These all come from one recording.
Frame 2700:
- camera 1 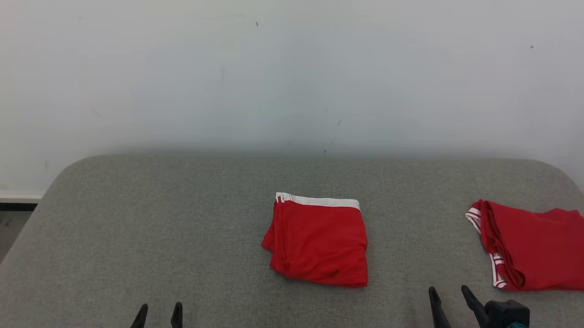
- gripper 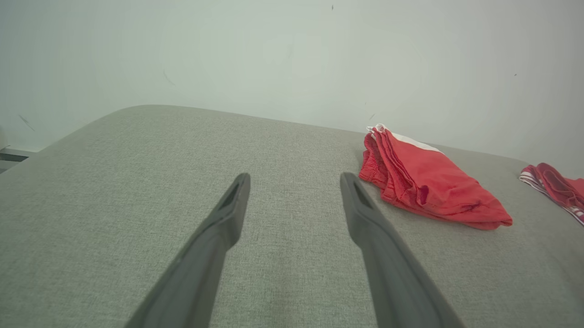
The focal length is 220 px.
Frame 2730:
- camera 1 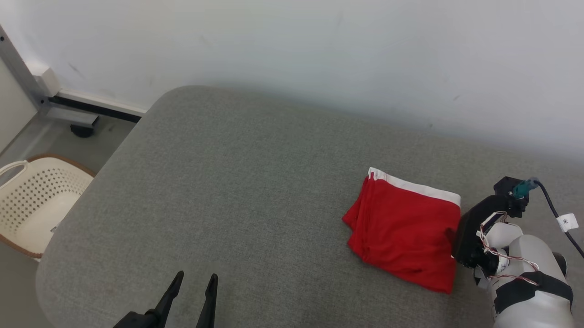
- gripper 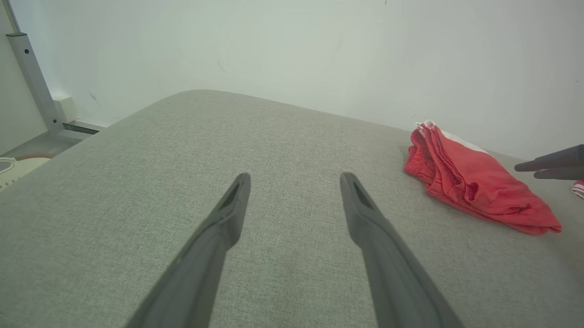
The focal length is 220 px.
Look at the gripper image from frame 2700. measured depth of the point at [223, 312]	16.5 cm
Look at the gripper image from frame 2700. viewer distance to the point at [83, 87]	59.5 cm
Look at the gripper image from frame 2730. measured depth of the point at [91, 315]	15.0 cm
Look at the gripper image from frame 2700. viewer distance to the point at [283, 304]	17.6 cm
